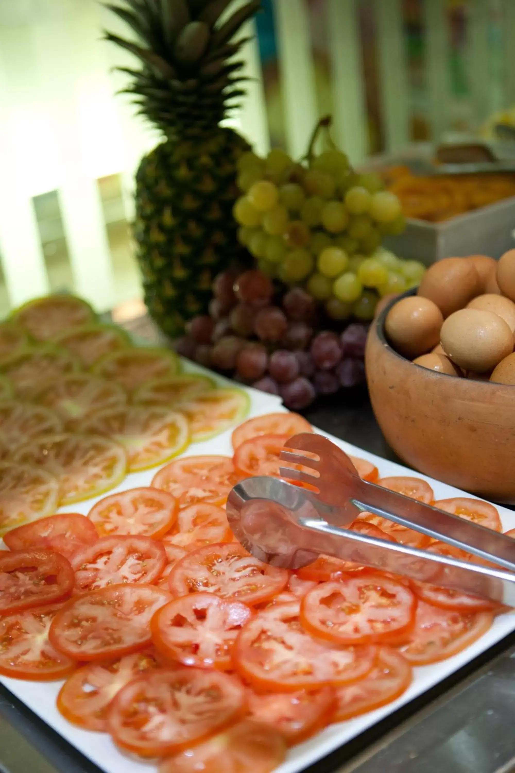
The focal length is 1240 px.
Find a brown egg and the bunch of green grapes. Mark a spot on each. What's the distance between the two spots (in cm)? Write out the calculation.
Brown egg: pixel (450, 284), depth: about 88.3 cm
Bunch of green grapes: pixel (323, 229), depth: about 102.4 cm
Gap across the image: about 10.1 cm
Depth gap = 102.4 - 88.3 = 14.1 cm
Straight-line distance = sqrt(gap across the image^2 + depth gap^2) = sqrt(10.1^2 + 14.1^2) = 17.3 cm
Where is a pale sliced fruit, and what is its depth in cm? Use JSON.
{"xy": [76, 463], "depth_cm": 93.5}
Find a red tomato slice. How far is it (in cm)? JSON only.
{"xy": [174, 710], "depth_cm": 69.5}
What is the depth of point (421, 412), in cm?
83.7
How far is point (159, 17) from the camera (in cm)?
102.0
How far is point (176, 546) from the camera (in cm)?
82.1
